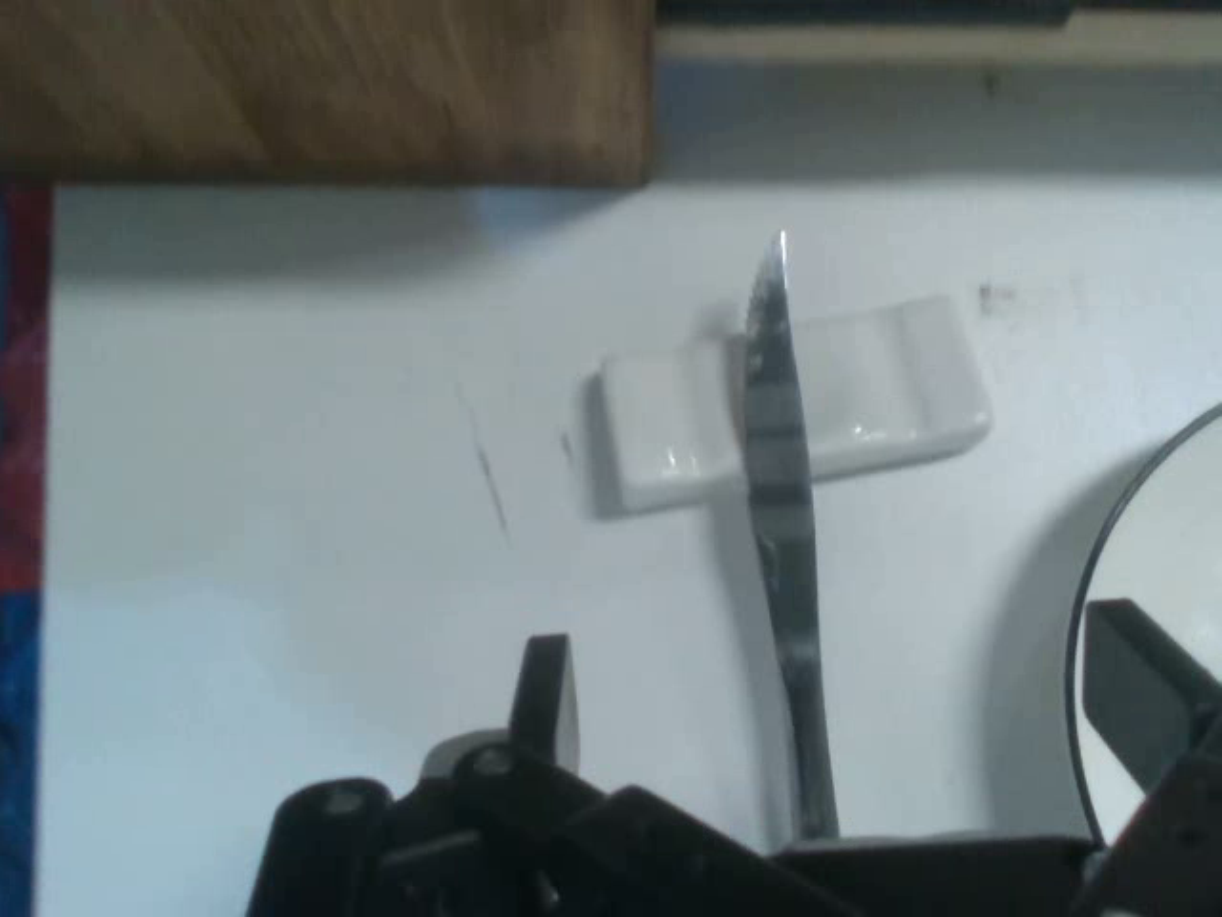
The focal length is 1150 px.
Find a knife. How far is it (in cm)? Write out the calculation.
Position in the image: (774, 421)
Opposite edges: (755, 539), (814, 534)
Apparent span = sqrt((814 - 755)**2 + (539 - 534)**2) = 59 px
Physical span ~ 1.5 cm
Depth = focal length * physical span / apparent span = 1150 * 1.5 / 59 = 29.2 cm
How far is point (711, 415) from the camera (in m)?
0.303
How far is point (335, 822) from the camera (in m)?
0.116
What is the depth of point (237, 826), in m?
0.290
